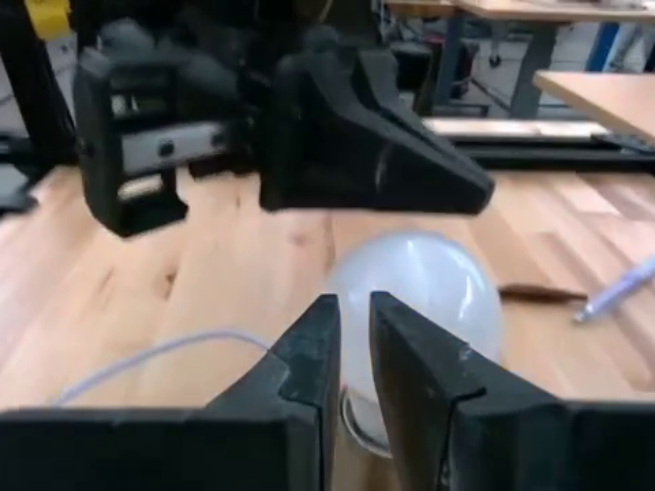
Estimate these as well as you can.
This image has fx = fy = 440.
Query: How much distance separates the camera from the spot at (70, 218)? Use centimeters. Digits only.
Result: 41.4
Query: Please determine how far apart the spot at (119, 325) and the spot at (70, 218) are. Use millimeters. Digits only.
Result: 170
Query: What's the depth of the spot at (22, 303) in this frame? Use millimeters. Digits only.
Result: 316
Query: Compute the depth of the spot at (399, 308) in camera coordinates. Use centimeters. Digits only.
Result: 9.4
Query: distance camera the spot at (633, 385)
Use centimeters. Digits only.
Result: 28.2
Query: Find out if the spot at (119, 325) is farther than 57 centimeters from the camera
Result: No
